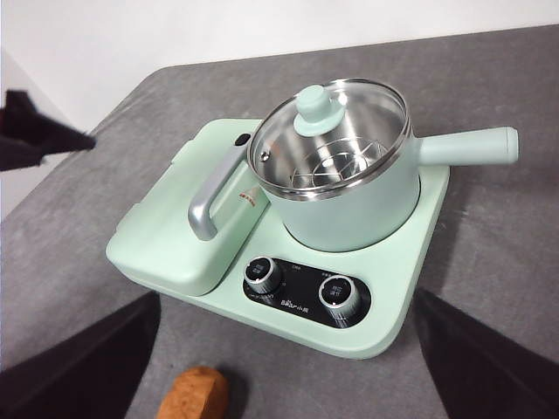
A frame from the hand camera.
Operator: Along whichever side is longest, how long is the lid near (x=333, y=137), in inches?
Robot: 6.0 inches.
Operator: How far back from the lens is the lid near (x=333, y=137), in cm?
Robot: 36.3 centimeters.
